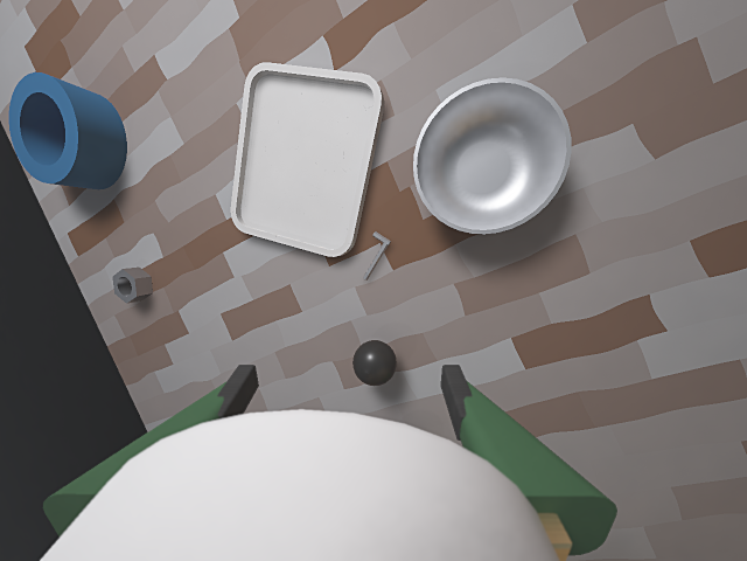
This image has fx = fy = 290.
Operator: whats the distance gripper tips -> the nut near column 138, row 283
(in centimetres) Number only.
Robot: 38.1
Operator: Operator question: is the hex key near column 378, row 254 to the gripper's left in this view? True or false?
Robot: false
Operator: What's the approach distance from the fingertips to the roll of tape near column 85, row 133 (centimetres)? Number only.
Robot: 25.8
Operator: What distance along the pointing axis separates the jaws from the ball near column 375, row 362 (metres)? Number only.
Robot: 0.130
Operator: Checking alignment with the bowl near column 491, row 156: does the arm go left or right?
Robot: right
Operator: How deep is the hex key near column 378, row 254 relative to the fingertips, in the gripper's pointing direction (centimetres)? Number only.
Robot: 18.3
